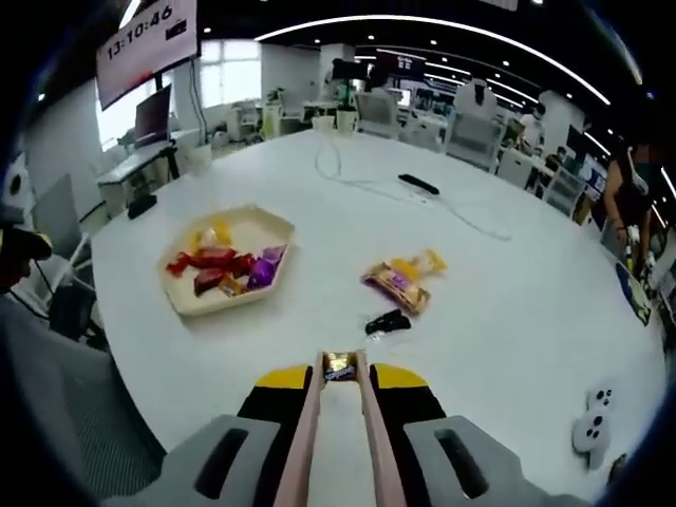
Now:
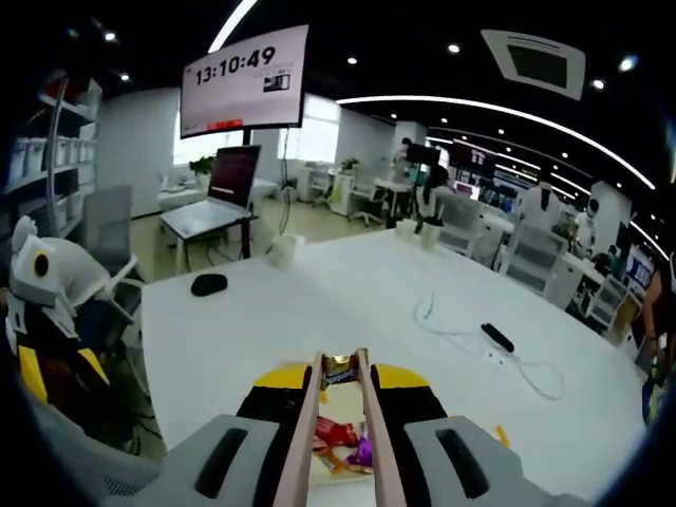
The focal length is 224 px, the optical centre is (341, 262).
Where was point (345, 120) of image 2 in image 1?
[267, 55]
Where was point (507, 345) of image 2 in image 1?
[430, 189]
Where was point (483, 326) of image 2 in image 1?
[400, 176]
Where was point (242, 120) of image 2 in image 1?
[151, 70]
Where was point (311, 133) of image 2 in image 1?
[233, 75]
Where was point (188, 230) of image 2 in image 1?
[118, 176]
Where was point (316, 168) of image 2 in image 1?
[243, 106]
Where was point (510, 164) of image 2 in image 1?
[449, 74]
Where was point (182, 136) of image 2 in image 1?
[103, 109]
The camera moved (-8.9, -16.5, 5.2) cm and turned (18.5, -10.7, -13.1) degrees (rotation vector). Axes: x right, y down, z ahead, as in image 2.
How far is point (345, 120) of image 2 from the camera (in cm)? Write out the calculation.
Match in image 1: (267, 55)
Lens distortion: too large to triangulate
Estimated depth: about 480.9 cm
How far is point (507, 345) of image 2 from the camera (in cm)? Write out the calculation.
Match in image 1: (430, 189)
Lens distortion: too large to triangulate
Estimated depth: about 41.0 cm
